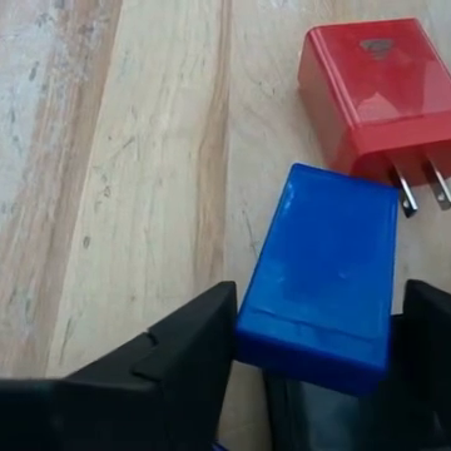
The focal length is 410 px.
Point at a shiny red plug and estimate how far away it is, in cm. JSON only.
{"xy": [399, 130], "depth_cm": 12.2}
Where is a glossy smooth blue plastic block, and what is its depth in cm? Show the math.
Location: (312, 323)
Edge pixels: (258, 262), (391, 295)
Size in the image = sqrt((391 - 258)^2 + (295 - 262)^2) = 137 px
Physical size: about 3.2 cm
Distance = focal length * physical size / size in the image = 410 * 3.2 / 137 = 9.6 cm
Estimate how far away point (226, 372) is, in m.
0.092
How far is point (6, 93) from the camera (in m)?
0.145
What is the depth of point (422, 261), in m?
0.133
